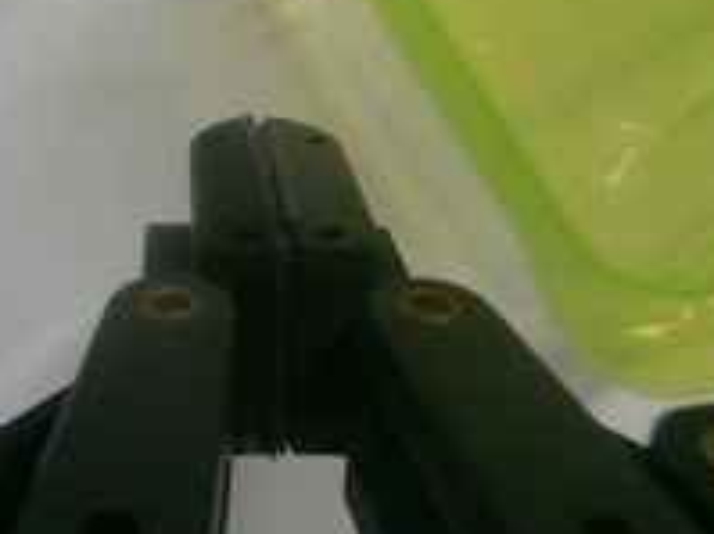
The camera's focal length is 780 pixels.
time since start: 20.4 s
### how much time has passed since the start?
it's been 20.4 seconds since the start.

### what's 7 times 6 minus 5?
it's 37

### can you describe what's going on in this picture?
a dark gripper with its two jaws together points out over a whitish surface. off to the upper right there's part of a see-through yellow-green plastic item with a rounded corner. the picture is a bit blurry.

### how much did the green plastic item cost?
i can't tell its price from a photo.

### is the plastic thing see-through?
yes, it looks see-through

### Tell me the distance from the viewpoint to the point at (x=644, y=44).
approximately 7.0 inches

